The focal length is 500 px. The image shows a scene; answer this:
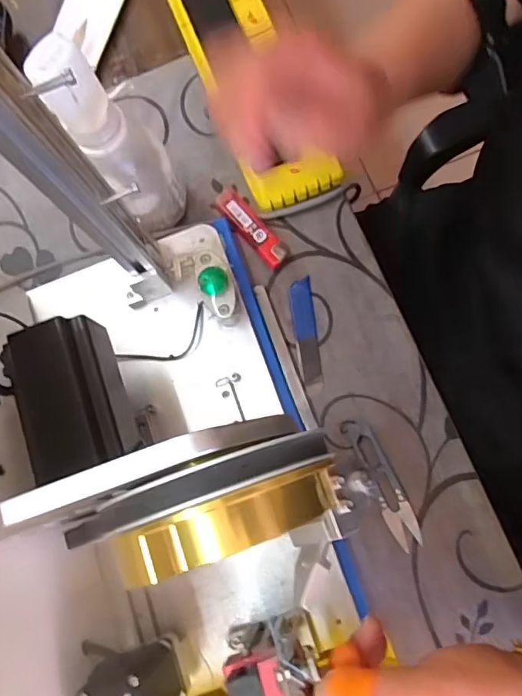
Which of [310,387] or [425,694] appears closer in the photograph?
[425,694]

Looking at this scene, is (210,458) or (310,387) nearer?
(210,458)

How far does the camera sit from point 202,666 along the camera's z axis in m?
0.364

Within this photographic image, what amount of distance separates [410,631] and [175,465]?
10.66 inches

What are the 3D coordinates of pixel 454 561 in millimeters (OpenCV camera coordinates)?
(151, 167, 377)

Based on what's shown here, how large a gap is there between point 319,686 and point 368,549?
152mm

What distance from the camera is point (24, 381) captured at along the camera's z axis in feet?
1.068

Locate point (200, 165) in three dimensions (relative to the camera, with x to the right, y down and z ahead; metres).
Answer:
(-0.056, -0.169, 0.476)

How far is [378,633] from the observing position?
27.4 centimetres

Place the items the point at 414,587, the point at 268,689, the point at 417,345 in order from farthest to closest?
the point at 417,345, the point at 414,587, the point at 268,689

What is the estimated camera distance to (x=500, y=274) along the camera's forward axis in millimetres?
296

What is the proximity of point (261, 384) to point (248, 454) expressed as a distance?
0.192m

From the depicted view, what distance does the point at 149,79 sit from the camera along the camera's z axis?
502 mm

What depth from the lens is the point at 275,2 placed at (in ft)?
4.136

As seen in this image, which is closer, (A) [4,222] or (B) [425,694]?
(B) [425,694]

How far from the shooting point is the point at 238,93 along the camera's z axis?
24.8 centimetres

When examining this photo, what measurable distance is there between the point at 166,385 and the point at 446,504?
0.245 metres

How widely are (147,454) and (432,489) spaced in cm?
26.6

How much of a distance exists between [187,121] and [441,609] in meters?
0.480

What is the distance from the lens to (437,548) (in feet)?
1.248

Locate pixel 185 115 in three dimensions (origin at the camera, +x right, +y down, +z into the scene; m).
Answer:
(-0.072, -0.222, 0.493)

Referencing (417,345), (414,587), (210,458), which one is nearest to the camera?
(210,458)

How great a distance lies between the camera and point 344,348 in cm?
41.9
